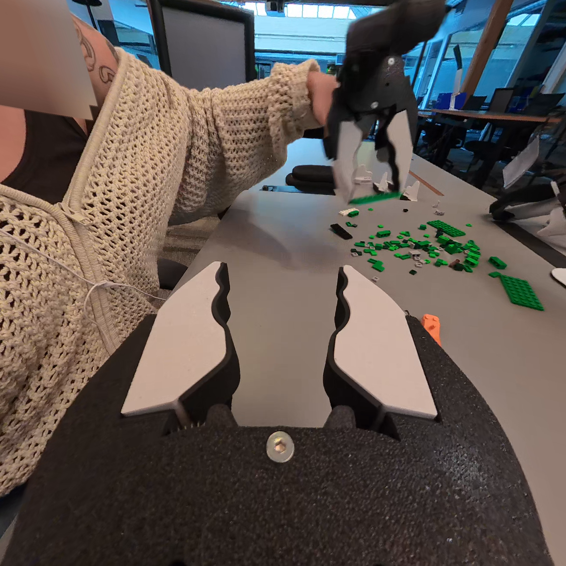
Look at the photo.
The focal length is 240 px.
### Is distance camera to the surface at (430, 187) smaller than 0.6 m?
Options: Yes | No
No

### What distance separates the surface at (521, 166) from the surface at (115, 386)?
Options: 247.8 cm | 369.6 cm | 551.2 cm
369.6 cm

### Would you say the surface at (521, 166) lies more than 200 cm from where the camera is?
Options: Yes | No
Yes

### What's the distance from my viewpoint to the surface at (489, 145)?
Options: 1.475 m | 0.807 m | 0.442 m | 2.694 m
2.694 m

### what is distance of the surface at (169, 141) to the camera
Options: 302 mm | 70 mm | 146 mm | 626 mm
302 mm

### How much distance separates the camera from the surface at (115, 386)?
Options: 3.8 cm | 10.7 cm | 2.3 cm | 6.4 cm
6.4 cm

